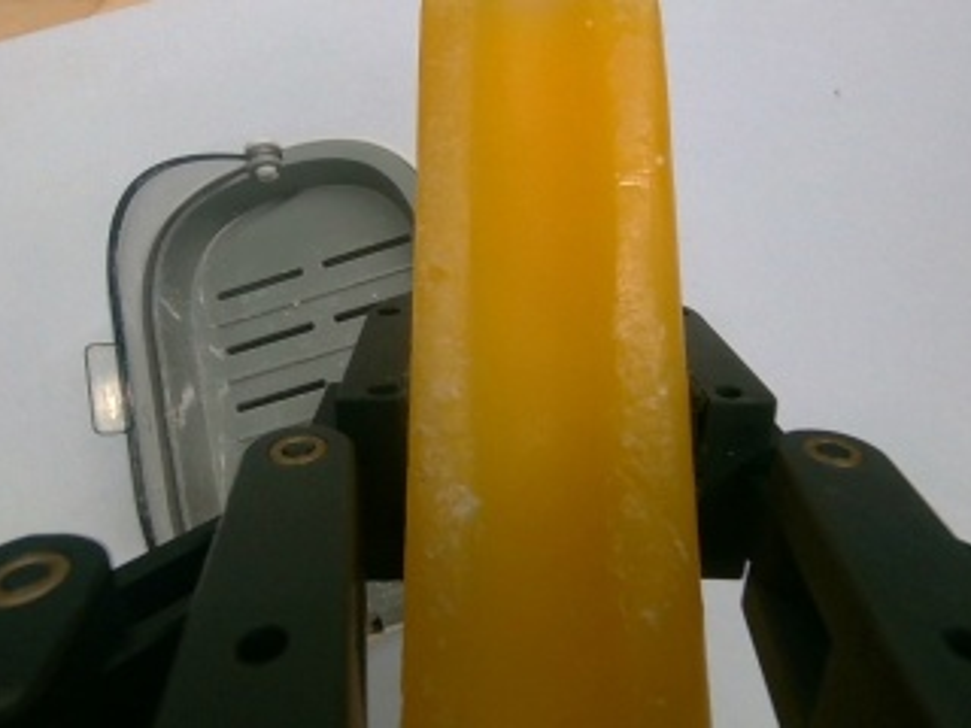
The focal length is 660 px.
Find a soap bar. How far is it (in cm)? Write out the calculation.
Location: (553, 617)
Opposite edges: (414, 364), (684, 364)
Size in the image = 684 - 414 = 270 px
True size ≈ 3.1 cm
Distance from the camera = focal length * true size / size in the image = 660 * 3.1 / 270 = 7.6 cm
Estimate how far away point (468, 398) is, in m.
0.074
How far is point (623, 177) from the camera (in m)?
0.080
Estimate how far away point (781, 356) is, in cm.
23.1
